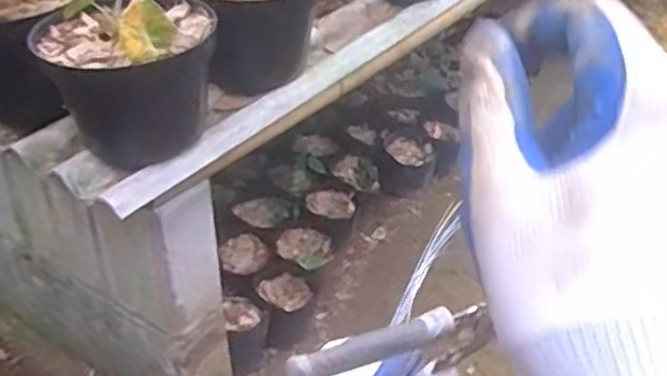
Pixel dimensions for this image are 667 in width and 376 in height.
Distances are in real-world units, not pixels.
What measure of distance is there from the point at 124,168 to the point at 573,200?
2.138ft

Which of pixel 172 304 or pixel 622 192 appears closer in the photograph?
pixel 622 192

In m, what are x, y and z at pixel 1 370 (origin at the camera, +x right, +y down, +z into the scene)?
(-0.476, 0.260, 1.116)

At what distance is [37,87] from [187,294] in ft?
0.923

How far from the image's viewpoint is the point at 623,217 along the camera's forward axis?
187 mm

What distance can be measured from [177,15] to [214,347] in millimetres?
421

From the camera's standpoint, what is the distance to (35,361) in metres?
1.114

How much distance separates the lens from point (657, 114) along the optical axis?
0.188m

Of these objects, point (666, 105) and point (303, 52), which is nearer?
point (666, 105)

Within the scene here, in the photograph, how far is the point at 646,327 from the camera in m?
0.182

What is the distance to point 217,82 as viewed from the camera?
82.8 cm

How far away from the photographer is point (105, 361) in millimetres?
1065

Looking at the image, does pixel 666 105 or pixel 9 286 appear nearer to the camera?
pixel 666 105

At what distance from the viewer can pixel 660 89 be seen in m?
0.190

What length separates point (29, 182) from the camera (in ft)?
3.041

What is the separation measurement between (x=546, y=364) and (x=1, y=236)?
973mm

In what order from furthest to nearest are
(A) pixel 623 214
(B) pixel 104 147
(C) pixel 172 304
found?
(C) pixel 172 304 > (B) pixel 104 147 > (A) pixel 623 214

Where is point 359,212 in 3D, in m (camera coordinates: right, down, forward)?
(0.046, 0.040, 1.264)

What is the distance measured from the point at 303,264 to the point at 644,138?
3.171 feet

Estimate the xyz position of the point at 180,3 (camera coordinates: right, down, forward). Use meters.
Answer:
(-0.160, -0.195, 0.772)

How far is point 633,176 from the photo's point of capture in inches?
7.39

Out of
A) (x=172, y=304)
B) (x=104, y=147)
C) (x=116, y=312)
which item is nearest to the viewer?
(x=104, y=147)

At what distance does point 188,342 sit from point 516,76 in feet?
2.468
